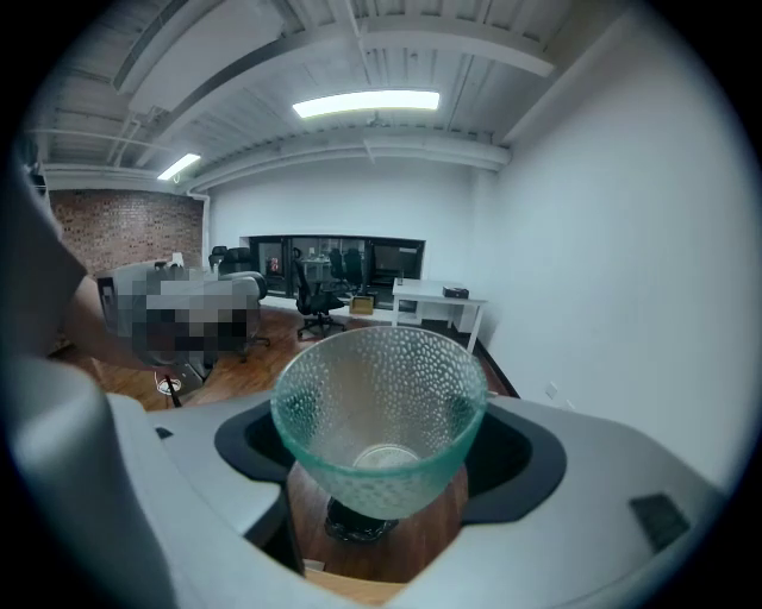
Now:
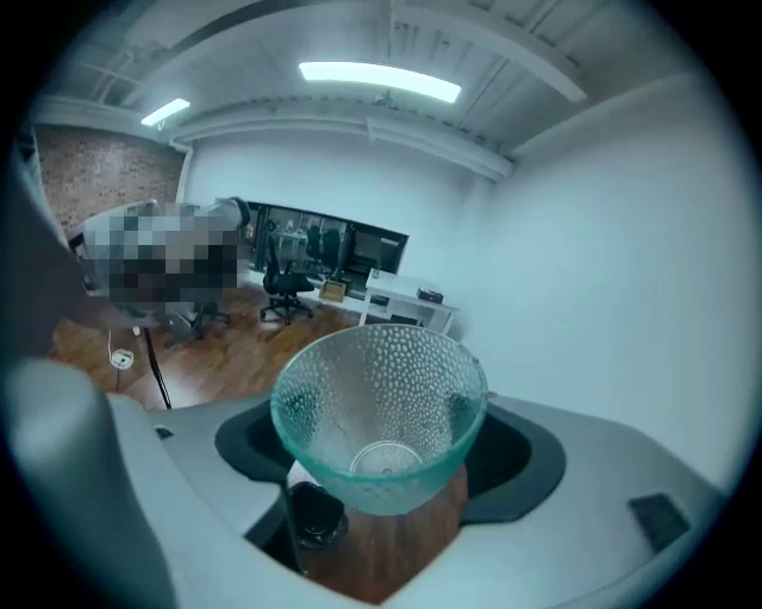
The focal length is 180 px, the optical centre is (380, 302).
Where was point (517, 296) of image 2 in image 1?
[539, 277]
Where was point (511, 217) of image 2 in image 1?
[518, 201]
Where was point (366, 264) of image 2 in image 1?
[389, 275]
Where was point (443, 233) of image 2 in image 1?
[457, 232]
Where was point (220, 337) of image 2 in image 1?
[262, 358]
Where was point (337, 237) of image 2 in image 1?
[358, 255]
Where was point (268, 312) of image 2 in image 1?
[304, 332]
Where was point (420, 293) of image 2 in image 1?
[446, 291]
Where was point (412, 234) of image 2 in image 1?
[428, 239]
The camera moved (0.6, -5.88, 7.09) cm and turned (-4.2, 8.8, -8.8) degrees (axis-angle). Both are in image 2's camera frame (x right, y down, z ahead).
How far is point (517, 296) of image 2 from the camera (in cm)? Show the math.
Same point in image 1: (539, 277)
Lens distortion: too large to triangulate
Depth ≈ 110.3 cm
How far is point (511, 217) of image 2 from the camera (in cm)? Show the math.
Same point in image 1: (518, 201)
Lens distortion: too large to triangulate
Depth ≈ 127.3 cm
